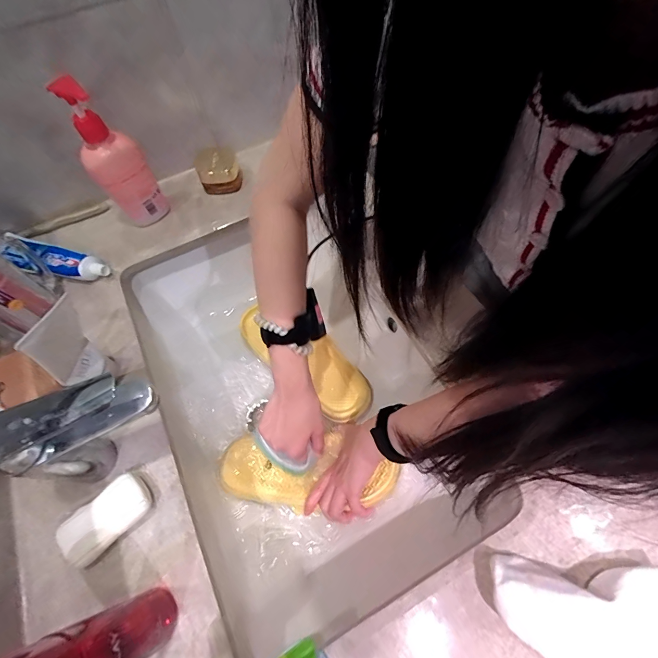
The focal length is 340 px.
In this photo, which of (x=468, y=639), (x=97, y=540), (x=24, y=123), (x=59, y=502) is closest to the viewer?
(x=468, y=639)

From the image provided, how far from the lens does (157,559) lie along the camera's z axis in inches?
12.95

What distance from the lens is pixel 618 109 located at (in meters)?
0.137

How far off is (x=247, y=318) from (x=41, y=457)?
342mm

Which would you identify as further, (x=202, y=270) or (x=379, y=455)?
(x=202, y=270)

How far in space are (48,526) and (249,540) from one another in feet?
0.745

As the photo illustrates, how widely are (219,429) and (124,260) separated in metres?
0.294

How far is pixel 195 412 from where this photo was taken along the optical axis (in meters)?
0.541

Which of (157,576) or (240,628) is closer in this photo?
(157,576)

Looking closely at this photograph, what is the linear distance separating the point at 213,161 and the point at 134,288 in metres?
0.229

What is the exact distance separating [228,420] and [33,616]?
289 millimetres

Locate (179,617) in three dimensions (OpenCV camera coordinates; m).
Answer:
(-0.136, 0.262, 0.308)

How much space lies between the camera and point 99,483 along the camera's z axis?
14.26 inches

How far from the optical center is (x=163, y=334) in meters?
0.557

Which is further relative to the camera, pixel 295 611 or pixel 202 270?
pixel 202 270

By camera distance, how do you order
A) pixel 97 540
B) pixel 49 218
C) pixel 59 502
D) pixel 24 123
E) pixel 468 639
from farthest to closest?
pixel 49 218, pixel 24 123, pixel 59 502, pixel 97 540, pixel 468 639

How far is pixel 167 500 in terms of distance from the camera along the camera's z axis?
0.354m

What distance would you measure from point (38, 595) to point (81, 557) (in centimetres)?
6.3

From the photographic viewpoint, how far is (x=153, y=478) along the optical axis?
36.4 cm

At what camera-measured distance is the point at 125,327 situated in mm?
446

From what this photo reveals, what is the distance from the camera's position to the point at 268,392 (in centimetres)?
57.9

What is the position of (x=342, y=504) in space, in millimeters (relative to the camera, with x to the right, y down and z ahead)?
(18, 230, 445)

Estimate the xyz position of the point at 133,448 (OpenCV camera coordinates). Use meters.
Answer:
(-0.216, 0.132, 0.376)
